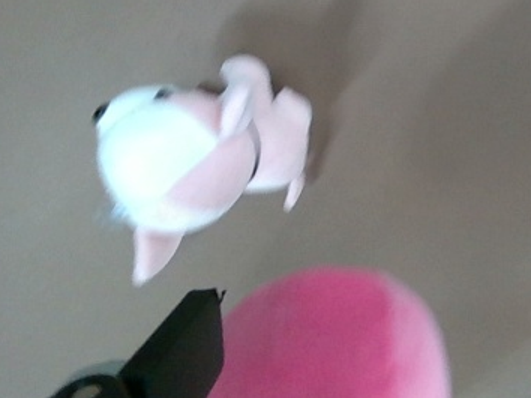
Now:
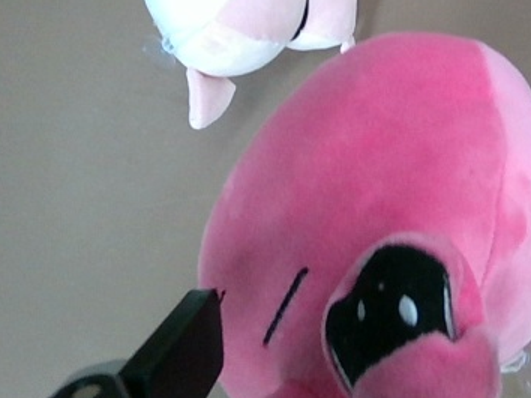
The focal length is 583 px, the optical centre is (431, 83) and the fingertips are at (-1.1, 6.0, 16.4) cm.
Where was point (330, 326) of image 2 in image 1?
out of view
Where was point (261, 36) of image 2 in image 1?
[209, 206]
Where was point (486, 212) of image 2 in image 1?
out of view
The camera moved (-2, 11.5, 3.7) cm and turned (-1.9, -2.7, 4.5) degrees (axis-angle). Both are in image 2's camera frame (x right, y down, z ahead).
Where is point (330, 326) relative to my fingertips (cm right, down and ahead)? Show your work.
Same point in image 1: out of view, so can't triangulate
Depth ≈ 14.9 cm
Right of the camera = (x − centre x) × depth ÷ focal length = (330 − 431) × 14.9 ÷ 583 = -2.6 cm
Down from the camera = (y − centre y) × depth ÷ focal length = (326 − 83) × 14.9 ÷ 583 = 6.2 cm
Offset = (right, down, depth) − fingertips = (-2.6, 6.2, 14.9) − (-1.1, 6.0, 16.4) = (-1.5, 0.2, -1.5) cm
Between the fingers? yes
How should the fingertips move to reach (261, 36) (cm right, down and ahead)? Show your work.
Same point in image 1: (209, 206)
Lens distortion: small
With the camera's turn undone = (209, 206) rotated by (1.9, 2.7, -4.5) degrees = (251, 200)
Disparity in y = 200 − 36 = 164 px
Pixels from centre = 200 − 83 = 117 px
Depth = (focal length × move down − pixels from centre × move ahead) ÷ disparity = (583 × 11.5 − 117 × 3.7) ÷ 164 = (6704.5 − 432.9) ÷ 164 = 6271.6 ÷ 164 = 38.2 cm
Right of the camera = (x − centre x) × depth ÷ focal length = (261 − 431) × 38.2 ÷ 583 = -11.1 cm
Down from the camera = (y − centre y) × depth ÷ focal length = (36 − 83) × 38.2 ÷ 583 = -3.1 cm
Offset = (right, down, depth) − fingertips = (-11.1, -3.1, 38.2) − (-1.1, 6.0, 16.4) = (-10.0, -9.1, 21.8) cm
Between the fingers? no
